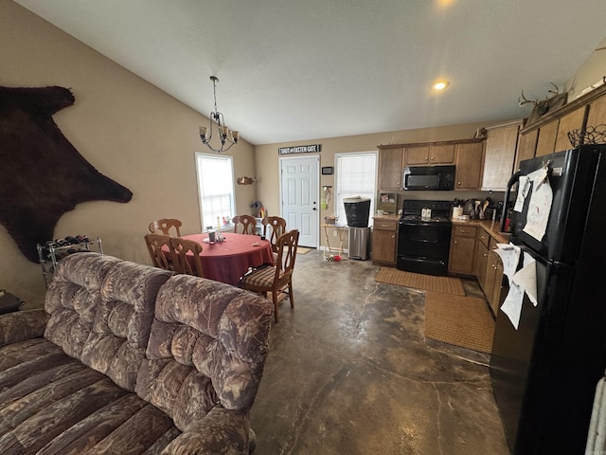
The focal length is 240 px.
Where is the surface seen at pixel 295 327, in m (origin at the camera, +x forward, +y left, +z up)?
(2.54, 0.08, -1.06)

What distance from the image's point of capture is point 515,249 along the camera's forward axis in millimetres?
1444

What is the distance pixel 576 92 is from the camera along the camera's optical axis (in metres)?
2.38

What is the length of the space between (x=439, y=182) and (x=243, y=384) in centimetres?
406

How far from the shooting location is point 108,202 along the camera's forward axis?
3031 millimetres

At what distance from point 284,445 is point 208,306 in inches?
39.7

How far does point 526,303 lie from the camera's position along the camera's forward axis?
4.25 ft

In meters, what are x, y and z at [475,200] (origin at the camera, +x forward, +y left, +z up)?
(3.87, -2.81, 0.44)

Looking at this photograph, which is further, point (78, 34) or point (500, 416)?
point (78, 34)

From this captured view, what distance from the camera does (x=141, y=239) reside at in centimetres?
342

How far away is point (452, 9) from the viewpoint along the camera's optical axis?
1882mm

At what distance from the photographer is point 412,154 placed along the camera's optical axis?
13.2ft

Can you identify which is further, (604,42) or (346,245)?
(346,245)

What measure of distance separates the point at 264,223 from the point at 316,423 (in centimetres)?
243

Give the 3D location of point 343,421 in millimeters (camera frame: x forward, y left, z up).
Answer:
(1545, -261, -1254)

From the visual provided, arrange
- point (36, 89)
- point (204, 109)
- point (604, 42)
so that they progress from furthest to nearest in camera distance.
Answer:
point (204, 109), point (36, 89), point (604, 42)

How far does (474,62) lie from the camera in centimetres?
241

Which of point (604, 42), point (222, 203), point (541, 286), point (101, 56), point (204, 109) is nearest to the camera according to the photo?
point (541, 286)

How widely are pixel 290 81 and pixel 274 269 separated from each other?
2395 mm

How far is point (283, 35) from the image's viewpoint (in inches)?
90.5

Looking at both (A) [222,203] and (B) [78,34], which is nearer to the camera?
(B) [78,34]

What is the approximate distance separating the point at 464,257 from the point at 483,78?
238cm

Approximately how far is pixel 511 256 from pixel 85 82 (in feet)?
14.5
